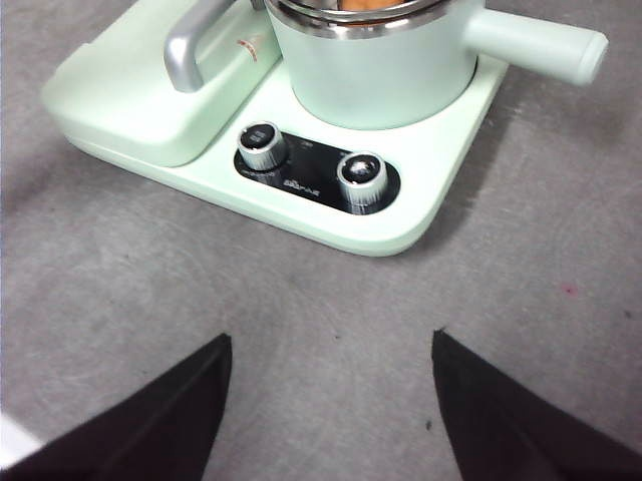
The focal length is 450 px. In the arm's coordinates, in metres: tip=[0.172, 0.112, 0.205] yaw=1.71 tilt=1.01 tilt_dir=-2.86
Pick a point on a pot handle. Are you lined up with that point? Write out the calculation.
Pot handle: at (537, 45)
Going straight down, the gripper lands at: (398, 466)
Gap right in the image ≈ 0.114 m
Gap up in the image ≈ 0.211 m
Image right, in the arm's axes = (cos(yaw), sin(yaw)) = (cos(1.71), sin(1.71)) = (-0.139, 0.990)
Image up, in the arm's axes = (-sin(yaw), cos(yaw)) = (-0.990, -0.139)
Move = gap right · image right + gap up · image up = 0.114 · (-0.139, 0.990) + 0.211 · (-0.990, -0.139) = (-0.225, 0.084) m
Target = tip + move = (0.172, 0.112) + (-0.225, 0.084) = (-0.053, 0.196) m
Distance to move = √((-0.225)² + 0.084²) = 0.240 m
Lined up (within 0.02 m)? 0.240 ≥ 0.02, so no
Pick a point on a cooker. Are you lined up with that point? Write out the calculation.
Cooker: at (331, 214)
Going straight down, the gripper lands at: (398, 466)
Gap right in the image ≈ -0.027 m
Gap up in the image ≈ 0.146 m
Image right, in the arm's axes = (cos(yaw), sin(yaw)) = (cos(1.71), sin(1.71)) = (-0.139, 0.990)
Image up, in the arm's axes = (-sin(yaw), cos(yaw)) = (-0.990, -0.139)
Move = gap right · image right + gap up · image up = -0.027 · (-0.139, 0.990) + 0.146 · (-0.990, -0.139) = (-0.141, -0.047) m
Target = tip + move = (0.172, 0.112) + (-0.141, -0.047) = (0.031, 0.065) m
Distance to move = √((-0.141)² + (-0.047)²) = 0.149 m
Lined up (within 0.02 m)? 0.149 ≥ 0.02, so no
